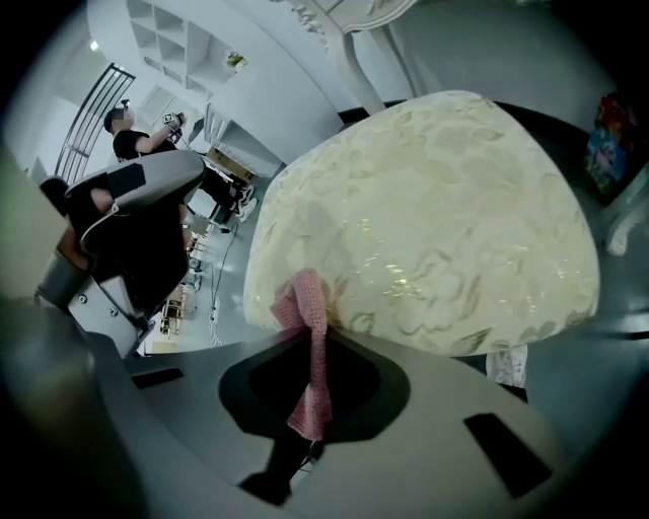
Prompt: Estimate the distance between the camera and the pink knitted cloth at (x=307, y=310). In cm, please. Digits only.
Response: 10.1

Prompt: distance from the pink knitted cloth at (x=307, y=310) to the point at (x=414, y=157) in cm? Digits only.
Response: 13.6

Prompt: What's the depth of the point at (x=355, y=150) in this frame in cm? Digits only.
Response: 13.5

Prompt: How much distance separates the camera from the point at (x=414, y=157) in cm? Digits only.
Response: 9.3

